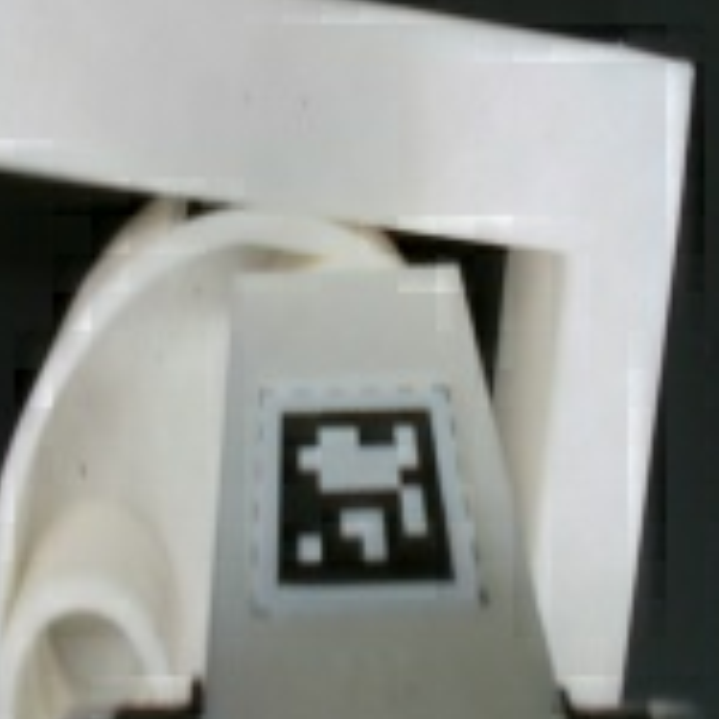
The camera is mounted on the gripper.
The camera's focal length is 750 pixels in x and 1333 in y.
Q: In this picture, how far from the camera is the point at [376, 16] in millimeters?
A: Around 125 mm.
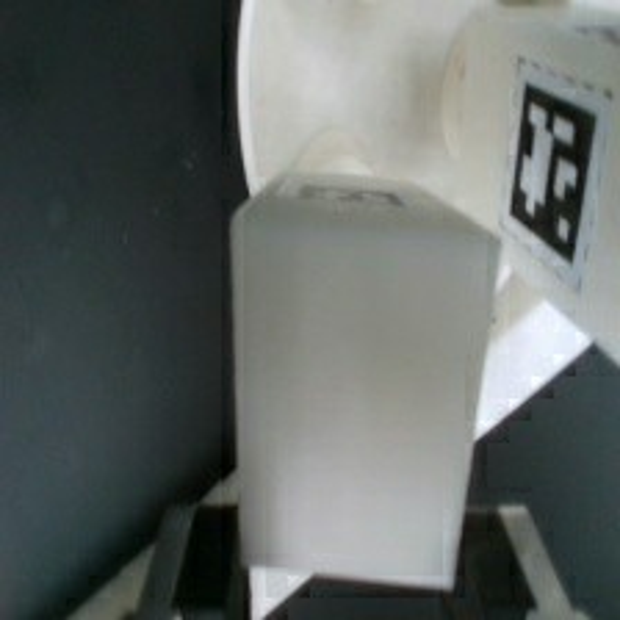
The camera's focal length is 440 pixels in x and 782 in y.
Q: In this picture, how far from the camera is the point at [17, 186] in millimeters?
A: Around 149 mm.
